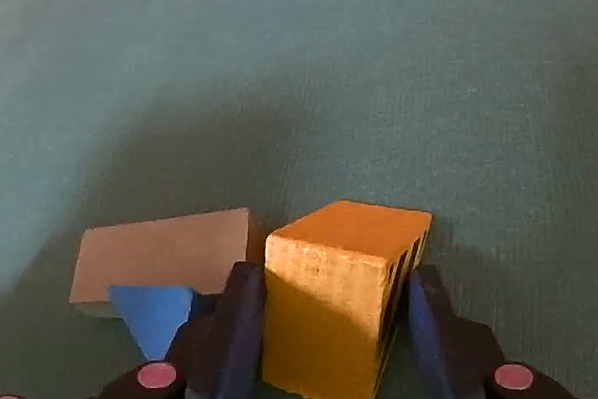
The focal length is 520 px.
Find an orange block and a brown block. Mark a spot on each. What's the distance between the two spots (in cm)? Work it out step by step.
Orange block: at (337, 270), depth ≈ 10.9 cm
Brown block: at (188, 251), depth ≈ 13.9 cm
Offset across the image ≈ 4.1 cm
Depth offset = 13.9 - 10.9 = 3.0 cm
Distance = √(offset across the image² + depth offset²) = √(4.1² + 3.0²) = 5.1 cm
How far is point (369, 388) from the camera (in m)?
0.11
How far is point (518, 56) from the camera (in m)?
0.18
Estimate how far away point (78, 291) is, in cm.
13.9
